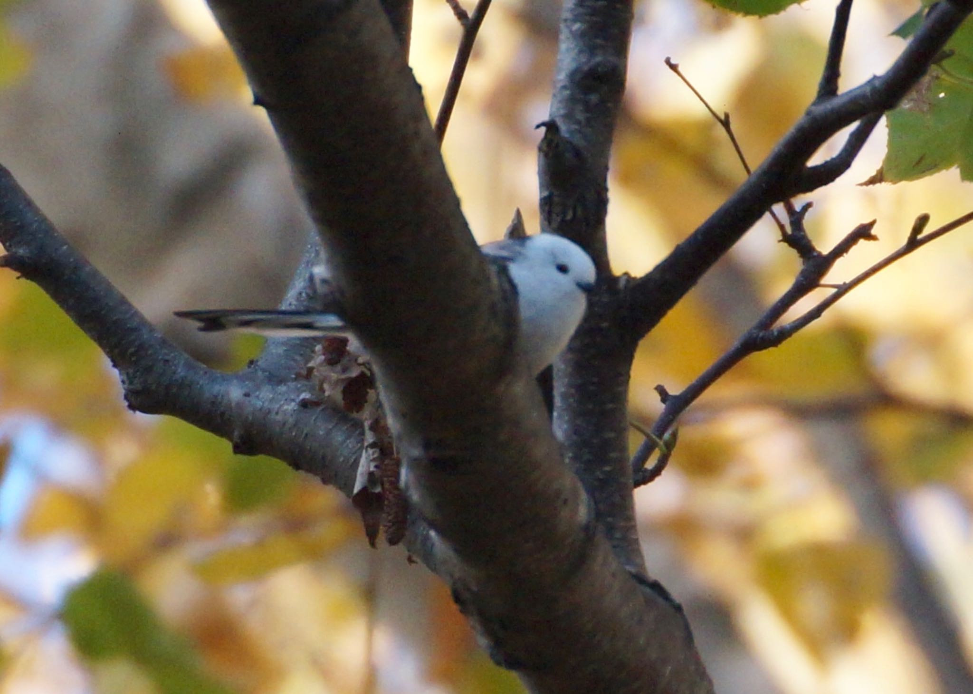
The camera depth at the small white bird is 538 mm.
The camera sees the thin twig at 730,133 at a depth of 511 mm.
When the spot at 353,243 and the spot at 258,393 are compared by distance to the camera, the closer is the spot at 353,243.
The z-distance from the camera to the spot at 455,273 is 380 mm.
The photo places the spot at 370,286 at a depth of 376 mm.
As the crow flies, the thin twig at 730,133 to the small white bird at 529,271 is 83 mm.
